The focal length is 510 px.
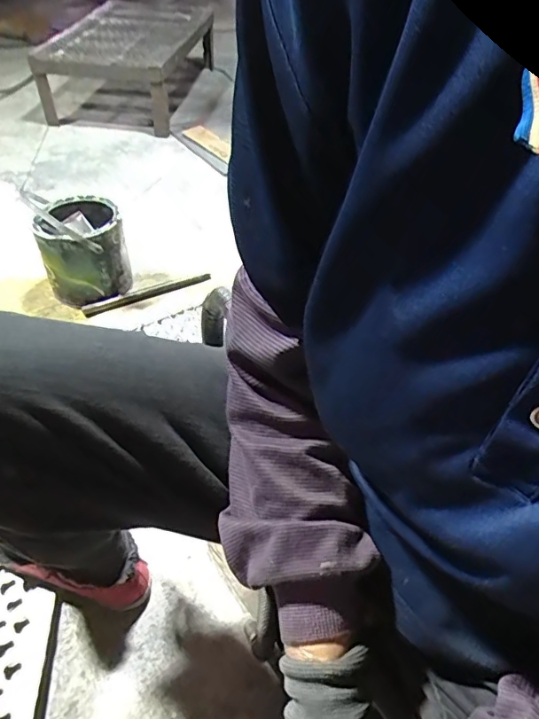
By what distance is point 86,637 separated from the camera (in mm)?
575

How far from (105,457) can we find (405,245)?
235 mm

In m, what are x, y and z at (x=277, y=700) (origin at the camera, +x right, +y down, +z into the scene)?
(0.009, 0.367, 0.536)

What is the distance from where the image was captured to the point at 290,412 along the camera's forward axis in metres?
0.318

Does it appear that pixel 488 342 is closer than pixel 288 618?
Yes

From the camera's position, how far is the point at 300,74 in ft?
0.647

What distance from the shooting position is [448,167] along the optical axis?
169 mm

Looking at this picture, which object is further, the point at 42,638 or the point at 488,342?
the point at 42,638

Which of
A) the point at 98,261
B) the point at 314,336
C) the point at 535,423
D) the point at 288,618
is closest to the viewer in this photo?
the point at 535,423

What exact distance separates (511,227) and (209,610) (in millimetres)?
575

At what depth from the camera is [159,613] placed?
1.953ft

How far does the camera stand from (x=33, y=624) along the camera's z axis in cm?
57.9

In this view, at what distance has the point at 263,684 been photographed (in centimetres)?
54.5

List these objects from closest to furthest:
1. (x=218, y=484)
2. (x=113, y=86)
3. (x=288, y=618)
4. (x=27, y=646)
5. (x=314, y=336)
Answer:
(x=314, y=336)
(x=288, y=618)
(x=218, y=484)
(x=27, y=646)
(x=113, y=86)

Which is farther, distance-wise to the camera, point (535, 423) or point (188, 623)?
point (188, 623)

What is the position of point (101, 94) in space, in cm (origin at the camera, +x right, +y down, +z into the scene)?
(-51.7, -81.3, 160.2)

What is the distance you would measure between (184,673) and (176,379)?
38.3 centimetres

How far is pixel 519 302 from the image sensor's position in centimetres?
17.1

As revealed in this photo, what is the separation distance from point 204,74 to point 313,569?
6.070 feet

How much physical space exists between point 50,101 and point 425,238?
1624 millimetres

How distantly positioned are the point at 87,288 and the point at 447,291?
2.951 ft

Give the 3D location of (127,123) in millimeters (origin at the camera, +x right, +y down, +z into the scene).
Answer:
(-409, -675, 1494)

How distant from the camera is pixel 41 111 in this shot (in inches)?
57.25
